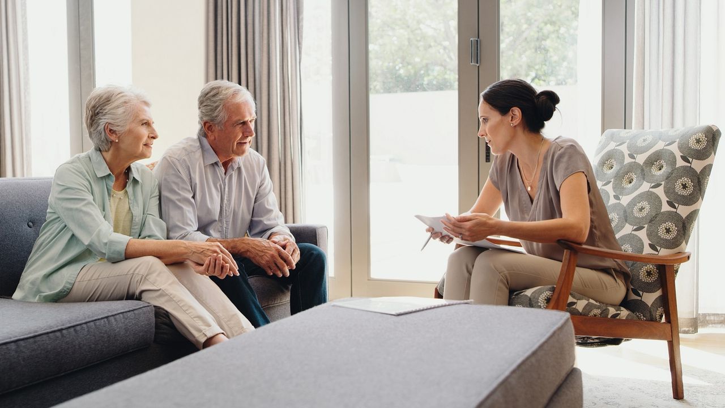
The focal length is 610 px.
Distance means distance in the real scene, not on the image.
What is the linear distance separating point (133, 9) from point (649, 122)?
10.9 ft

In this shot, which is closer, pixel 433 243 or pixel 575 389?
pixel 575 389

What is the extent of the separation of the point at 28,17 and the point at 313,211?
2.40m

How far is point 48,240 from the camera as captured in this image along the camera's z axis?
6.87 ft

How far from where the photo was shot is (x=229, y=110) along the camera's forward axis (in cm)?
245

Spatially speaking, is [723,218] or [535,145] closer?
[535,145]

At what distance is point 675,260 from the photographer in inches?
83.3

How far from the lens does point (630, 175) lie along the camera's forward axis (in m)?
2.48

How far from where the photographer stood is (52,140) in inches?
172

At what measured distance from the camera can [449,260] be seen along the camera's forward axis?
7.39ft

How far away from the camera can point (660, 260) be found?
209 centimetres

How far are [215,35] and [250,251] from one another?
2241 mm

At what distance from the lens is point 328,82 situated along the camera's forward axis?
4.02m

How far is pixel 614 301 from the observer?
7.07 ft

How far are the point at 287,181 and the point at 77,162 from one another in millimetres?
1861

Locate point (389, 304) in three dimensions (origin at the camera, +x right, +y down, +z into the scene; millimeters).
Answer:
(77, 280, 1710)

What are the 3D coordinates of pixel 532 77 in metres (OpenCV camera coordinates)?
(0.98, -0.72, 3.52)

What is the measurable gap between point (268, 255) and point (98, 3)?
9.90ft

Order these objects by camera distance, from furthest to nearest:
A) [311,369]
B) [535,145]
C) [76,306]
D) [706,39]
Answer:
[706,39] > [535,145] > [76,306] > [311,369]

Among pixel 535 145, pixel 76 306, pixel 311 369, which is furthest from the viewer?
pixel 535 145

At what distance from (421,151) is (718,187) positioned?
5.37 ft

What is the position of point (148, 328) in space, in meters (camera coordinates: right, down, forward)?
(-0.66, 0.38, 1.88)
